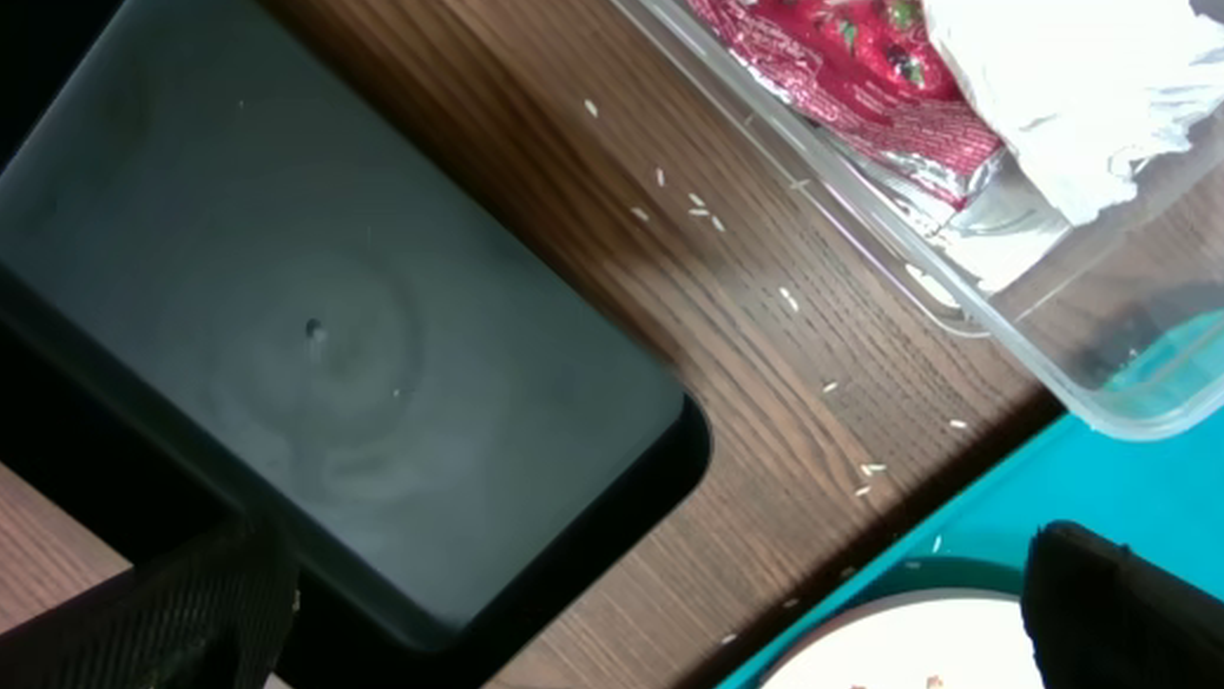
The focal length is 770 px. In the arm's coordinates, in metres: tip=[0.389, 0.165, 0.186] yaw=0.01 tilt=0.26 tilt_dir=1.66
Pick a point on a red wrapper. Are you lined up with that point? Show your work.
Red wrapper: at (826, 38)
Going straight down, the gripper lands at: (670, 271)
Offset right in the picture ≈ 0.047 m
Offset up in the picture ≈ 0.080 m
Picture right, in the arm's axes = (cos(yaw), sin(yaw)) = (cos(0.01), sin(0.01)) = (1.000, 0.010)
Picture up, in the arm's axes = (-sin(yaw), cos(yaw)) = (-0.010, 1.000)
Move = offset right · picture right + offset up · picture up = 0.047 · (1.000, 0.010) + 0.080 · (-0.010, 1.000) = (0.046, 0.080) m
New position = tip + move = (0.389, 0.165) + (0.046, 0.080) = (0.435, 0.245) m
Length of the move = √(0.046² + 0.080²) = 0.092 m
Lined up (within 0.02 m)? 0.092 ≥ 0.02, so no
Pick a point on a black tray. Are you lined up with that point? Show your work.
Black tray: at (43, 385)
Going straight down, the gripper lands at: (670, 271)
Offset right in the picture ≈ -0.245 m
Offset up in the picture ≈ -0.050 m
Picture right, in the arm's axes = (cos(yaw), sin(yaw)) = (cos(0.01), sin(0.01)) = (1.000, 0.010)
Picture up, in the arm's axes = (-sin(yaw), cos(yaw)) = (-0.010, 1.000)
Move = offset right · picture right + offset up · picture up = -0.245 · (1.000, 0.010) + (-0.050) · (-0.010, 1.000) = (-0.244, -0.052) m
New position = tip + move = (0.389, 0.165) + (-0.244, -0.052) = (0.145, 0.113) m
Length of the move = √((-0.244)² + (-0.052)²) = 0.249 m
Lined up (within 0.02 m)? 0.249 ≥ 0.02, so no
